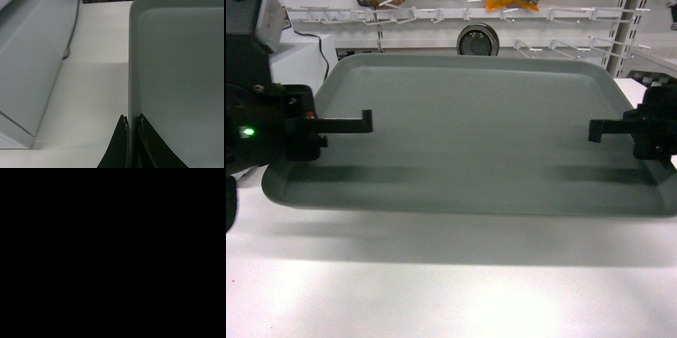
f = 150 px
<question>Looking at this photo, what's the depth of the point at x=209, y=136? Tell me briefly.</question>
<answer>Close to 10 centimeters.</answer>
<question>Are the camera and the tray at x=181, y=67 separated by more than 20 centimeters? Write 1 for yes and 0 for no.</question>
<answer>0</answer>
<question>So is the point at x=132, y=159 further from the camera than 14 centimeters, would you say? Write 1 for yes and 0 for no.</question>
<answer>0</answer>
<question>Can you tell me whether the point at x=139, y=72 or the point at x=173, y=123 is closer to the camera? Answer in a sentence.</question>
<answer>The point at x=173, y=123 sits closer.</answer>
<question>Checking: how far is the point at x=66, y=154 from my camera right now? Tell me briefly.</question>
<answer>Around 19 centimeters.</answer>
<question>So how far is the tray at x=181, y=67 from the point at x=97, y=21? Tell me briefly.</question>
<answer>34 centimeters</answer>
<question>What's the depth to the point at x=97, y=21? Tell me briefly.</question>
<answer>Approximately 42 centimeters.</answer>
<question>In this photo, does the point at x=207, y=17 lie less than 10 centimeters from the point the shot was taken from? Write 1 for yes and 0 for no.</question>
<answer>0</answer>
